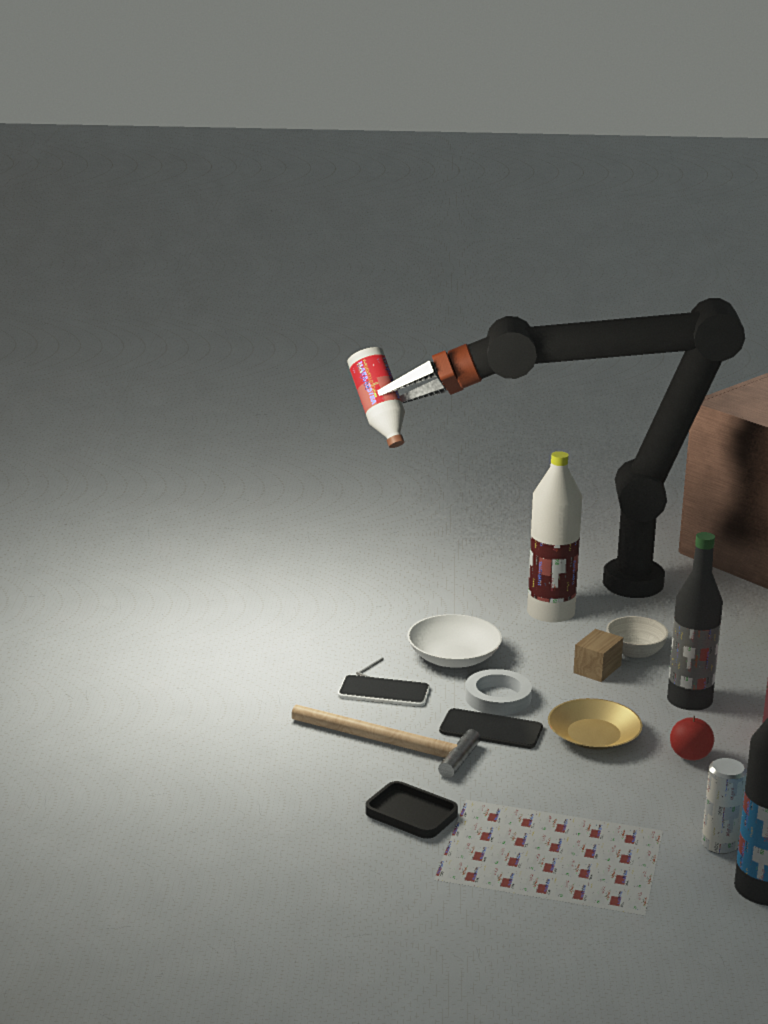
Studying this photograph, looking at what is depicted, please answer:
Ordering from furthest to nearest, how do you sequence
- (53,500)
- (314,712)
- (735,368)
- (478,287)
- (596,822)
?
(478,287), (735,368), (53,500), (314,712), (596,822)

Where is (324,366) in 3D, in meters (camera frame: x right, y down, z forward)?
(-0.151, -0.369, 4.429)

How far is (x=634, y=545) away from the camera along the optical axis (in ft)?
10.632

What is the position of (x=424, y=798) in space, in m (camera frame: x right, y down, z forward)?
(0.061, 0.432, 2.633)

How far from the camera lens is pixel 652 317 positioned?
309.7 centimetres

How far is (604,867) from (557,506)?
784mm

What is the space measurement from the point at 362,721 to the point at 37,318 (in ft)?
7.648

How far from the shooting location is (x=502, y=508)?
363.1cm

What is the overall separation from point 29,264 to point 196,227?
0.640m

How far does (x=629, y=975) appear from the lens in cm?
227.0

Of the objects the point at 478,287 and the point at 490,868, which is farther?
the point at 478,287

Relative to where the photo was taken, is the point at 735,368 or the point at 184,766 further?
the point at 735,368

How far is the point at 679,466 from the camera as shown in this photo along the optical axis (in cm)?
385.1

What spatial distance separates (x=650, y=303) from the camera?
16.246 feet

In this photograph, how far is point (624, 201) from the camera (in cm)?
602.8

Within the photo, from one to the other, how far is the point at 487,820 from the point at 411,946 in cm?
31.8

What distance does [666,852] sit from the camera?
252.1cm
